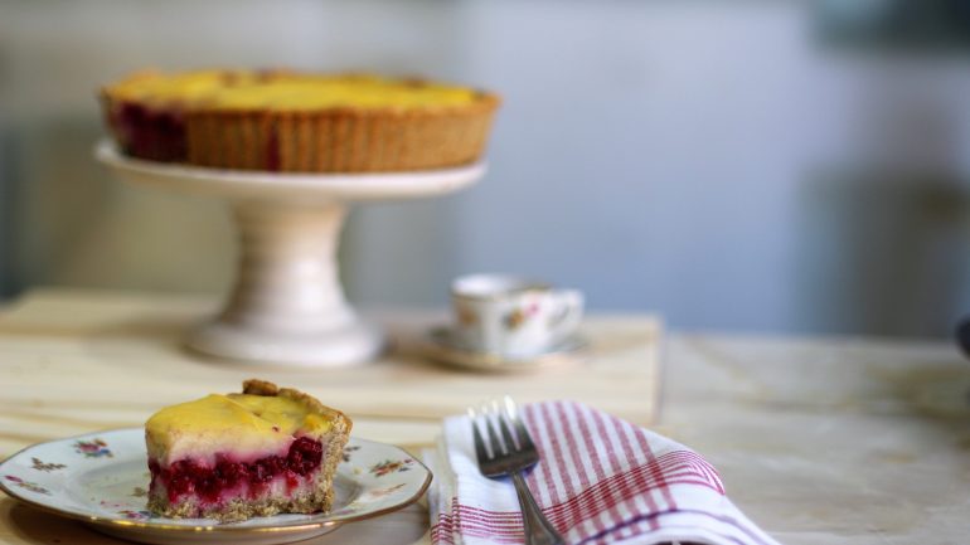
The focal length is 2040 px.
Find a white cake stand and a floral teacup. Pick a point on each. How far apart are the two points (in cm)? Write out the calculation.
White cake stand: at (287, 254), depth ≈ 138.0 cm
Floral teacup: at (513, 314), depth ≈ 135.3 cm
Difference across the image ≈ 15.8 cm
Depth difference = 138.0 - 135.3 = 2.7 cm
Distance = √(difference across the image² + depth difference²) = √(15.8² + 2.7²) = 16.0 cm
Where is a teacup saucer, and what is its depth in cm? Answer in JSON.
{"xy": [496, 360], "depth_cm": 133.9}
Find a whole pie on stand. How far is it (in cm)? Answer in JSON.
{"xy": [294, 184], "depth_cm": 129.3}
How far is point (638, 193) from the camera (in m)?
1.798
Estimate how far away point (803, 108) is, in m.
1.763
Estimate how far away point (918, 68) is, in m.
1.739
